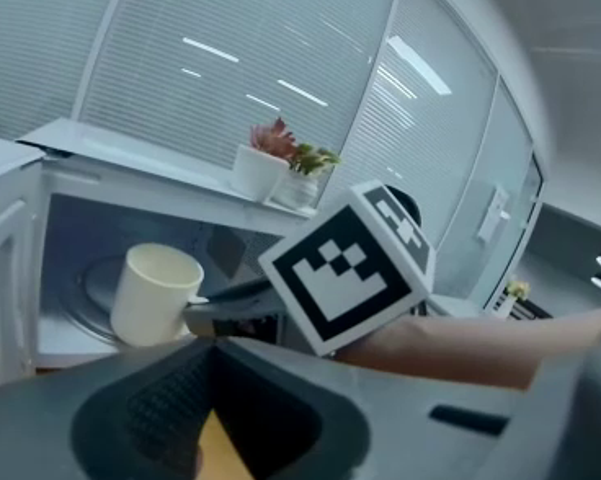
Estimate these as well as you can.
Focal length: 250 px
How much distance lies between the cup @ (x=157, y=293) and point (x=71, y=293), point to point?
around 6.3 inches
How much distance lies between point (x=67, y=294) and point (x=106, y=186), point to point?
around 8.2 inches
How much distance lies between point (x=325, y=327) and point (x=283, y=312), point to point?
around 1.3 inches
